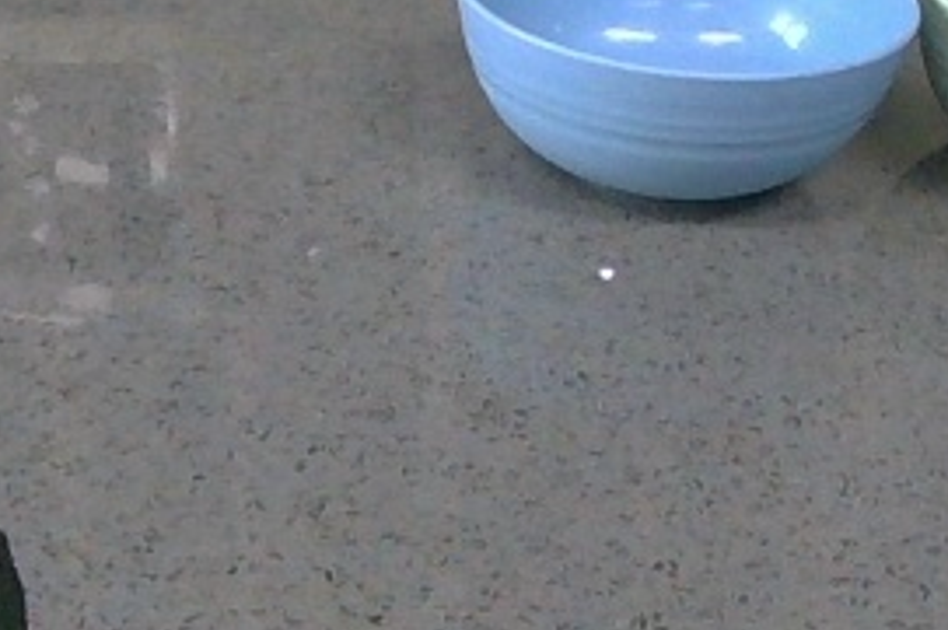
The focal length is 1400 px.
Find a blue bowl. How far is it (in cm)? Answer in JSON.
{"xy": [652, 78], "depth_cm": 35.2}
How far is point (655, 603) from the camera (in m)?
0.28
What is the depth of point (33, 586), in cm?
27.3
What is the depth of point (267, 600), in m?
0.27
